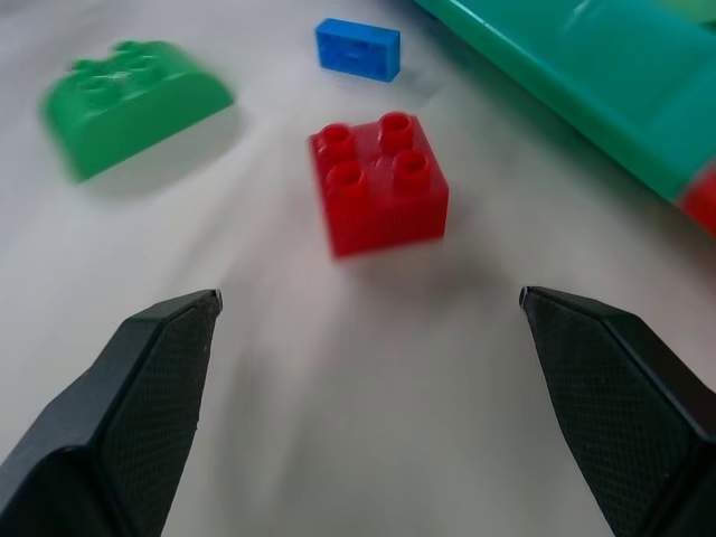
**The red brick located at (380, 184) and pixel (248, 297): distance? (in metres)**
Looks like 0.05 metres.

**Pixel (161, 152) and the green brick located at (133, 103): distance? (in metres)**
Looks like 0.02 metres.

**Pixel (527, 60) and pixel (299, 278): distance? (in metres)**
Looks like 0.08 metres.

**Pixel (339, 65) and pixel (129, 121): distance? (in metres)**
Looks like 0.08 metres.

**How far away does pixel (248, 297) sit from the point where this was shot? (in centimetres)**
Around 12 centimetres.

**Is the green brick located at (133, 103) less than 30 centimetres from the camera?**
yes

